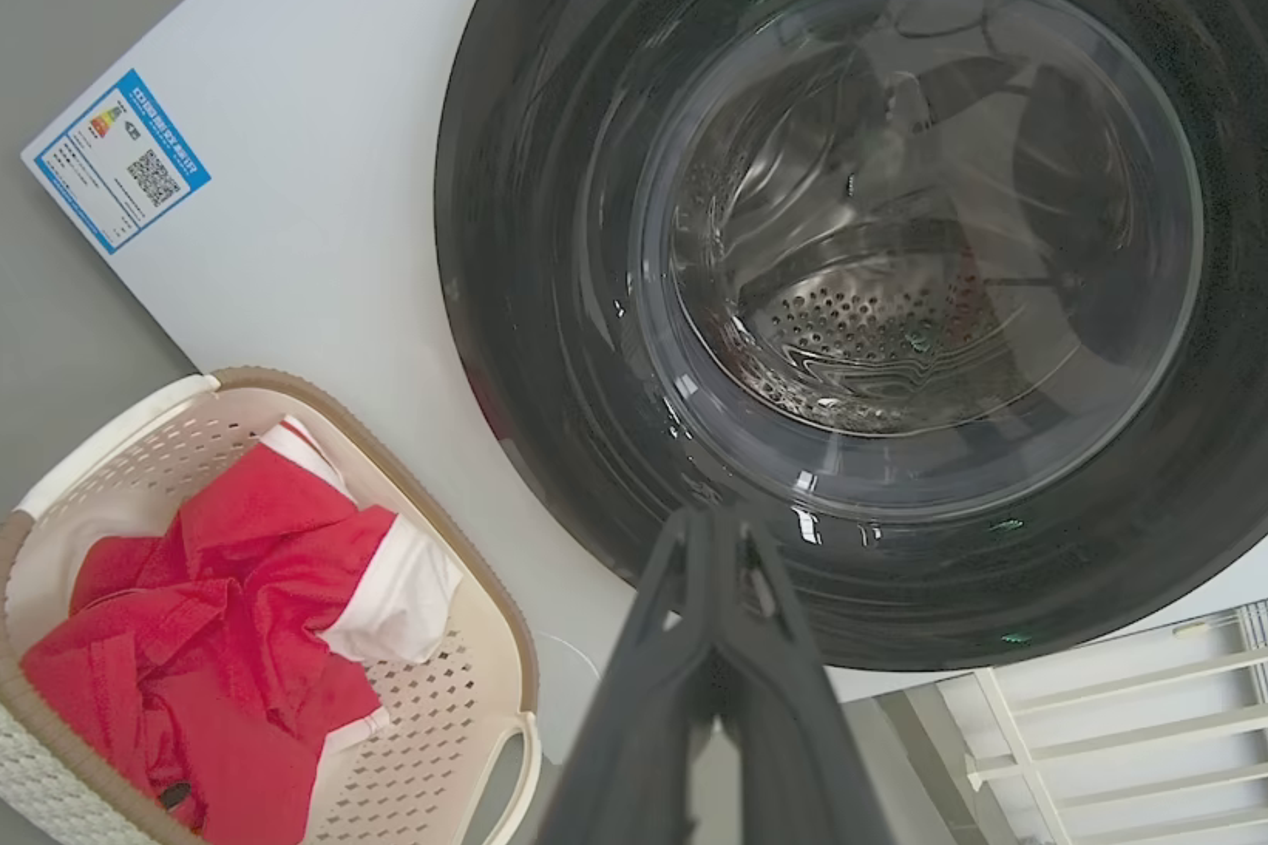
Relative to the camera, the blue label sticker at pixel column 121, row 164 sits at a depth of 16 inches.
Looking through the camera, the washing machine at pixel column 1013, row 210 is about 15 inches away.
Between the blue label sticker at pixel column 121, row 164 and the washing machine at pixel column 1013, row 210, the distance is 19 inches.
